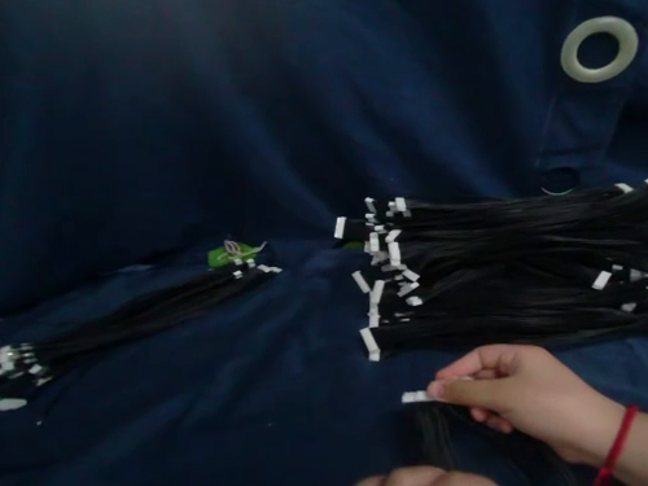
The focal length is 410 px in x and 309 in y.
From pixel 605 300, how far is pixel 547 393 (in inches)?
6.57

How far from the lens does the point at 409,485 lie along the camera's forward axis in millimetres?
194

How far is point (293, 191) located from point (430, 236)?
0.23 meters

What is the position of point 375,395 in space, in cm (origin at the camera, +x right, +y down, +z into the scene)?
(4.2, 16.3, 32.6)

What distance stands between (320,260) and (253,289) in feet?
0.32

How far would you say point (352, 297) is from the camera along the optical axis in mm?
493

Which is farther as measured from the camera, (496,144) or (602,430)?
(496,144)

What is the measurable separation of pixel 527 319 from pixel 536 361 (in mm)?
98

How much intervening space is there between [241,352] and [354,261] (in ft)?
0.68

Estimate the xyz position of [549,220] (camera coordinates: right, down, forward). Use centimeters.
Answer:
(21.5, -3.1, 35.7)

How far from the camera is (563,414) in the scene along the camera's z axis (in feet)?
0.67

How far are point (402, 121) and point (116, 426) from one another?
1.494 ft

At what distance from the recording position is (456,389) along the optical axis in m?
0.25

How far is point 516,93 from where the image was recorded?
0.40 metres

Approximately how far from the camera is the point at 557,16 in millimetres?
351

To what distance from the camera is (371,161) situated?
19.72 inches

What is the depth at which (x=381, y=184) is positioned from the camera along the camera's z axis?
0.52 meters

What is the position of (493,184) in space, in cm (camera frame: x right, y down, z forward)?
(21.0, -10.0, 48.0)

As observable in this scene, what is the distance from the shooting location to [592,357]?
292 mm
